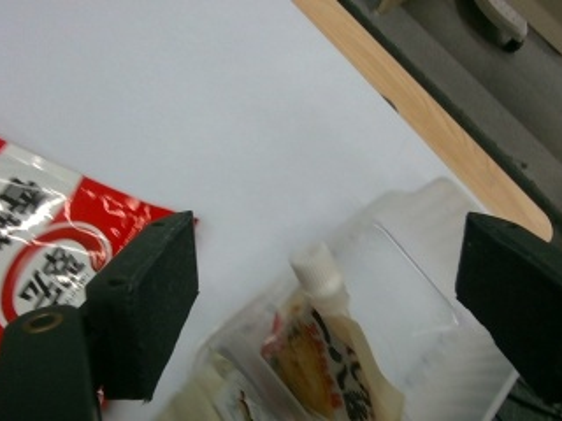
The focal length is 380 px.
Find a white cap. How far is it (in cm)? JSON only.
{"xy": [311, 262], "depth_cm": 15.4}
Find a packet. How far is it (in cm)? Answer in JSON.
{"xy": [27, 223], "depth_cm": 27.6}
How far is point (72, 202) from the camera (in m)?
0.292
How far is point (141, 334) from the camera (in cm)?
6.7
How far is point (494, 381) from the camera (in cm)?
26.4
